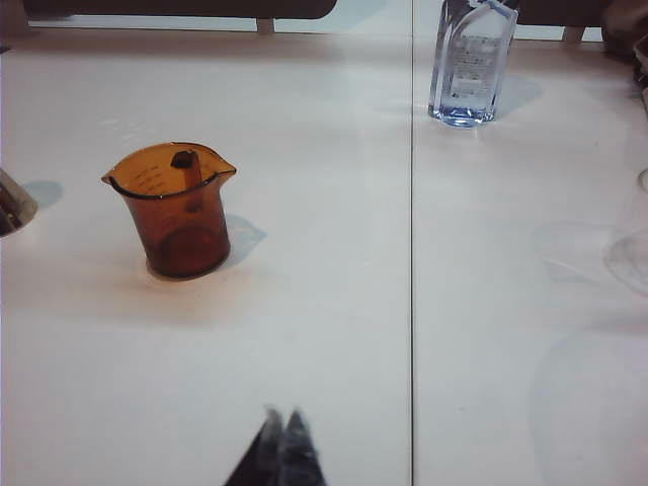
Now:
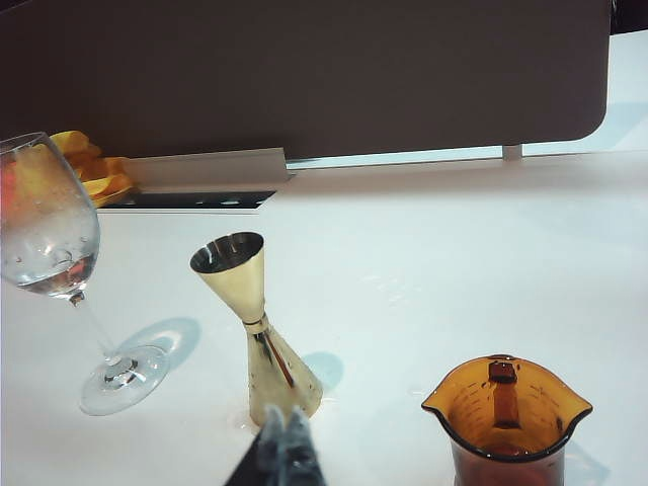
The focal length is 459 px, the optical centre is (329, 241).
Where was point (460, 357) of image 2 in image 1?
hidden
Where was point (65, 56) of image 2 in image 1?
out of view
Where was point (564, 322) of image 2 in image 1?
[267, 150]
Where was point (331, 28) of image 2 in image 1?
out of view
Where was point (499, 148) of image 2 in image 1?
[253, 22]
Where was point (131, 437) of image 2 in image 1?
out of view
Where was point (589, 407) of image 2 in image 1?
[233, 169]
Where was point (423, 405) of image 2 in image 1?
[101, 177]
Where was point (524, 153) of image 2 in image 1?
[276, 29]
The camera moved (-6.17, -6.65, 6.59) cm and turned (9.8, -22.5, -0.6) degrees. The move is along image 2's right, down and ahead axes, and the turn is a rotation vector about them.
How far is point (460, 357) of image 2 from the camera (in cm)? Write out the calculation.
In image 1: hidden, so can't triangulate
Depth ≈ 31.8 cm
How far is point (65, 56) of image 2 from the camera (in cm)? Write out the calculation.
In image 1: out of view, so can't triangulate
Depth ≈ 80.0 cm
